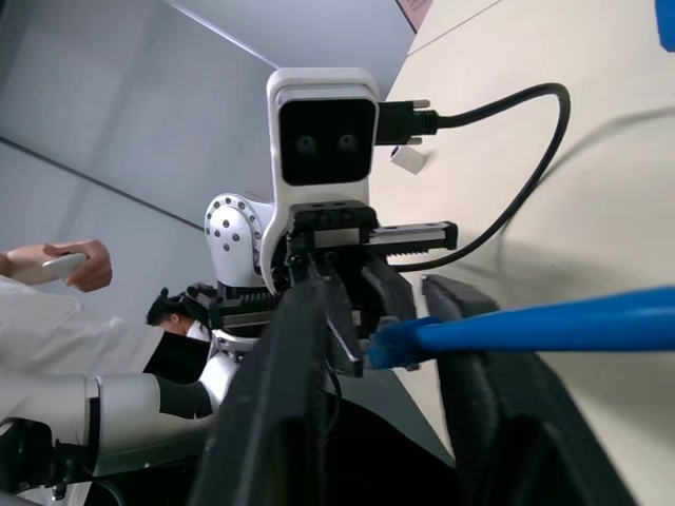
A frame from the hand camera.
Are the camera and pixel (286, 270) separated by more than 9 centimeters?
A: Yes
B: No
-> A
Depth comparison between pixel (432, 308) and pixel (557, 385): which is farther?
A: pixel (432, 308)
B: pixel (557, 385)
-> A
Which is farther out, pixel (655, 228) or pixel (50, 344)?
A: pixel (655, 228)
B: pixel (50, 344)
-> B
Tell me the distance from the viewpoint to pixel (289, 156).
A: 35.0 centimeters
B: 4.3 centimeters
C: 8.7 centimeters
D: 17.5 centimeters
-> D
Pixel (435, 120) is how far from the camera?
A: 34.6 centimeters
B: 21.5 centimeters
-> B
I need the actual distance from pixel (557, 385) to pixel (286, 270), not the on-screen one.
A: 29.2 centimeters
B: 14.5 centimeters
C: 58.9 centimeters
D: 7.2 centimeters
-> B
How long would a straight line from pixel (435, 120) to pixel (655, 228) be?
A: 7.5 centimeters
B: 5.0 centimeters
C: 17.3 centimeters
D: 11.4 centimeters
-> D
